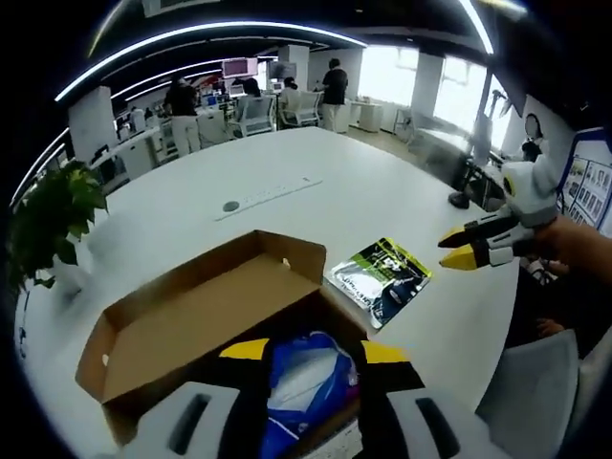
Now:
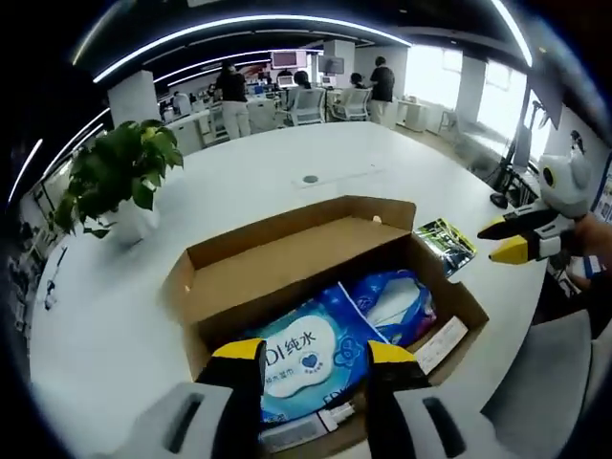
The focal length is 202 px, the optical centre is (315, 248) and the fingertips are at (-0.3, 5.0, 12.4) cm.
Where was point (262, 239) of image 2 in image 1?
[177, 290]
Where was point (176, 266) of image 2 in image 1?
[93, 333]
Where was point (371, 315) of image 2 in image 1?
[276, 392]
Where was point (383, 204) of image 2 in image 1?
[291, 244]
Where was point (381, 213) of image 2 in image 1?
[289, 256]
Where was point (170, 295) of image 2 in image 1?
[85, 372]
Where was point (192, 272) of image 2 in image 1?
[112, 335]
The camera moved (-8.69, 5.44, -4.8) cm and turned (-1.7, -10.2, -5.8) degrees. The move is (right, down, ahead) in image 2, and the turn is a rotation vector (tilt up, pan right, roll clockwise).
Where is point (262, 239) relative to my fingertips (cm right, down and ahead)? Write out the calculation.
Match in image 1: (177, 290)
Lens distortion: too large to triangulate
Depth ~ 31.8 cm
Right of the camera ~ -8.6 cm
Down from the camera ~ -1.4 cm
Offset = (right, down, depth) - fingertips = (-8.6, -1.4, 31.8) - (-0.3, 5.0, 12.4) = (-8.3, -6.4, 19.4) cm
Would closing now pinch that exact spot? no
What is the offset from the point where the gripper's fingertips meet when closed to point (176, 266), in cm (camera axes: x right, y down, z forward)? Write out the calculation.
Match in image 1: (93, 333)
Lens distortion: too large to triangulate
Depth ~ 21.1 cm
Right of the camera ~ -17.7 cm
Down from the camera ~ 2.2 cm
Offset = (right, down, depth) - fingertips = (-17.7, 2.2, 21.1) - (-0.3, 5.0, 12.4) = (-17.4, -2.8, 8.7) cm
Would closing now pinch that exact spot? no
